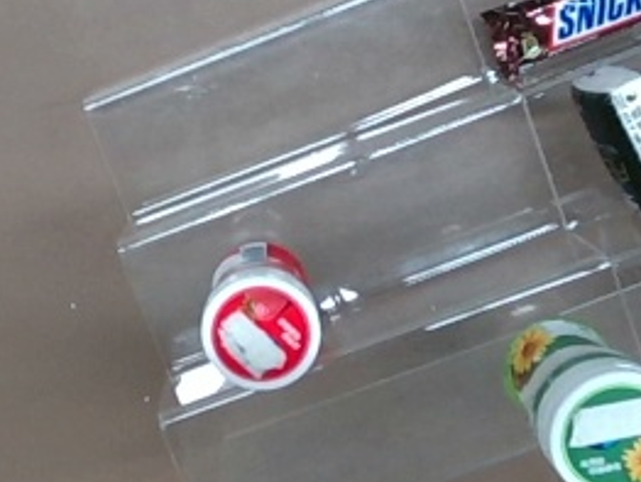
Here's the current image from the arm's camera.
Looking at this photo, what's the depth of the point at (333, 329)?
596 millimeters
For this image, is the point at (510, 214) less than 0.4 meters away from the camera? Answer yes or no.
no
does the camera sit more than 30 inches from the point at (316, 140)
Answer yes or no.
no
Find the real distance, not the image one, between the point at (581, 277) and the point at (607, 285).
13 millimeters
